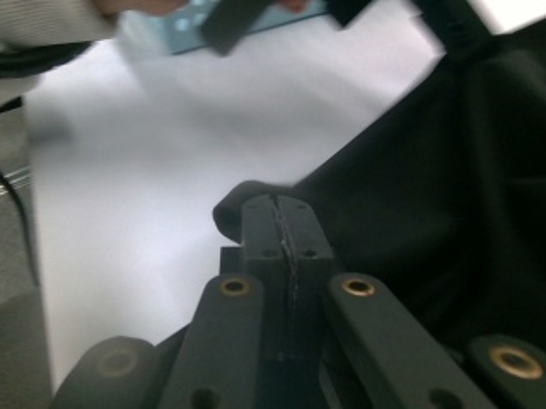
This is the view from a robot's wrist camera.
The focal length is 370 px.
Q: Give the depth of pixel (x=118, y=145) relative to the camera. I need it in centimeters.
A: 22.7 centimeters.
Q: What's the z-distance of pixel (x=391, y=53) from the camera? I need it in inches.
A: 11.3 inches.
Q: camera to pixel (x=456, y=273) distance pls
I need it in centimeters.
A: 16.0 centimeters.
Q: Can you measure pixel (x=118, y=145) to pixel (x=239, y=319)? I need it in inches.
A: 7.8 inches.
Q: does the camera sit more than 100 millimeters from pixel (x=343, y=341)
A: No.
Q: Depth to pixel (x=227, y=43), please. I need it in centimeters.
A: 20.2 centimeters.
